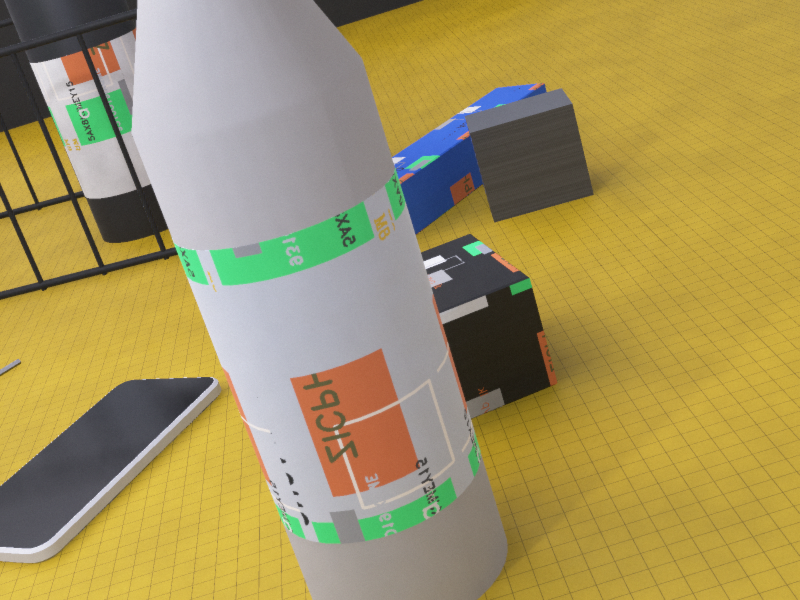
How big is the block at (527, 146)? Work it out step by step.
Actual size: about 7.1 cm
Endpoints: (515, 101), (545, 207)
Size in the image = sqrt((545 - 515)^2 + (207 - 101)^2) = 110 px
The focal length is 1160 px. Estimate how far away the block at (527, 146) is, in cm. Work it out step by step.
Distance from the camera = focal length * actual size / size in the image = 1160 * 7.1 / 110 = 74.9 cm
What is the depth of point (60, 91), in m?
0.903
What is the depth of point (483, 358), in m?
0.515
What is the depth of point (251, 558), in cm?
47.1
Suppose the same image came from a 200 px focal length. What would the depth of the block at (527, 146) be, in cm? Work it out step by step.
Distance from the camera = focal length * actual size / size in the image = 200 * 7.1 / 110 = 12.9 cm
